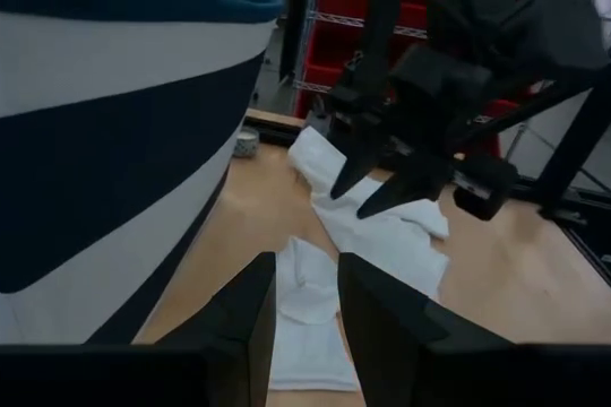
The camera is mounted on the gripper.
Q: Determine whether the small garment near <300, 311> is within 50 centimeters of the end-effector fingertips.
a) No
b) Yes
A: b
